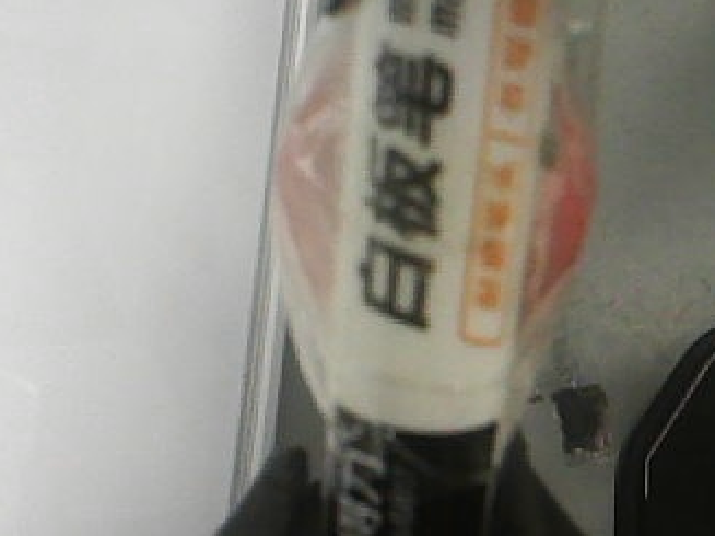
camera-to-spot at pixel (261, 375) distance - 41.2 cm
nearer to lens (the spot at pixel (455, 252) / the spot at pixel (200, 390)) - The spot at pixel (455, 252)
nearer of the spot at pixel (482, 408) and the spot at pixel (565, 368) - The spot at pixel (482, 408)
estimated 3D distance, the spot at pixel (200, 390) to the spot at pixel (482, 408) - 30.9 cm
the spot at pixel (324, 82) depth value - 8.9 cm
